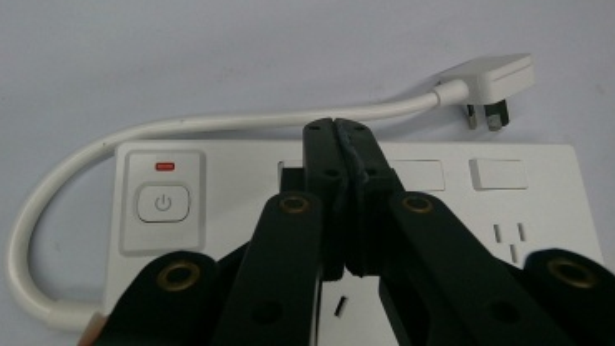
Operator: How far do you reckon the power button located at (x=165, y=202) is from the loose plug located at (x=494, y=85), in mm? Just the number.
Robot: 153
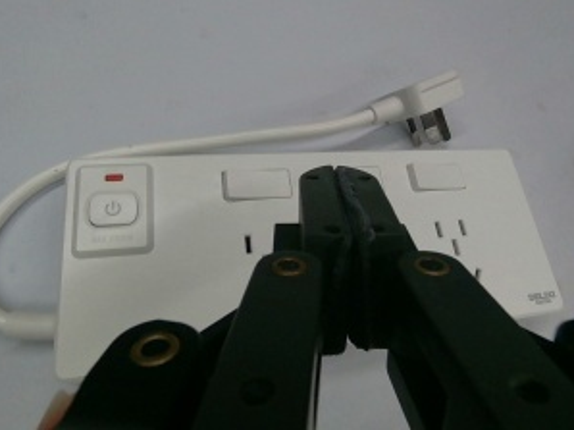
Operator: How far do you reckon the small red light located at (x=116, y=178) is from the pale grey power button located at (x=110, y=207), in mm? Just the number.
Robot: 13
